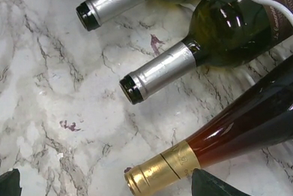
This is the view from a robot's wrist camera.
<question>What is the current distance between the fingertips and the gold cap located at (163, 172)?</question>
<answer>112 millimetres</answer>
